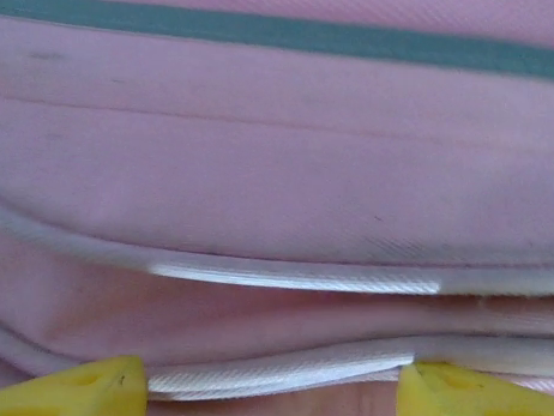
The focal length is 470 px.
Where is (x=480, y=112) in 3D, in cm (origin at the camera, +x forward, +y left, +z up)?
(10.1, -4.3, 2.0)

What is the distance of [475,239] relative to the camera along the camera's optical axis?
94mm

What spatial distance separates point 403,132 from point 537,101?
0.029 meters

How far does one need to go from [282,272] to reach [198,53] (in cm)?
5.6

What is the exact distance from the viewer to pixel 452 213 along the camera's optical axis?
96 mm

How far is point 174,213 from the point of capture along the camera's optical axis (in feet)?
0.328

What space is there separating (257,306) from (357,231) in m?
0.026

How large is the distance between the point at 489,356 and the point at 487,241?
0.022 m

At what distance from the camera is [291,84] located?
0.349 feet

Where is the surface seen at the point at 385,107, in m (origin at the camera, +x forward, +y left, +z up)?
(0.103, -0.024, 0.022)

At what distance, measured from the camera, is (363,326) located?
9.6cm

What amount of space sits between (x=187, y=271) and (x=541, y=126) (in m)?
0.080

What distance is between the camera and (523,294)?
0.091 m

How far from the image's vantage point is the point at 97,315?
0.341 ft

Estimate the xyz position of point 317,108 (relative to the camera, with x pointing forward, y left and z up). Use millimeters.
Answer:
(105, -9, 22)

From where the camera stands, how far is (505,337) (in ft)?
0.304

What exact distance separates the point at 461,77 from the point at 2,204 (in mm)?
105

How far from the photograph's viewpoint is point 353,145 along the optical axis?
0.103m
